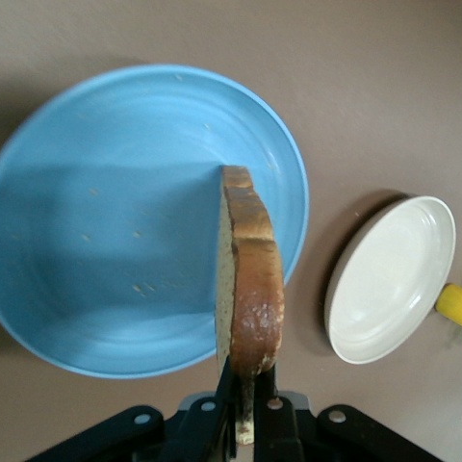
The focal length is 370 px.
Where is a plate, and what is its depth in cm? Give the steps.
Position in the image: (89, 242)
Endpoints: (14, 338), (262, 100)
Apparent size = sqrt((262 - 14)**2 + (338 - 100)**2) = 344 px
True size ~ 19.3 cm
Depth = focal length * true size / apparent size = 370 * 19.3 / 344 = 20.8 cm
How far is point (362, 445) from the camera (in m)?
0.096
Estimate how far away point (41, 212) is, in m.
0.192
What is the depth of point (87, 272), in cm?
22.0
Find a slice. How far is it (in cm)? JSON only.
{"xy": [249, 290], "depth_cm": 14.5}
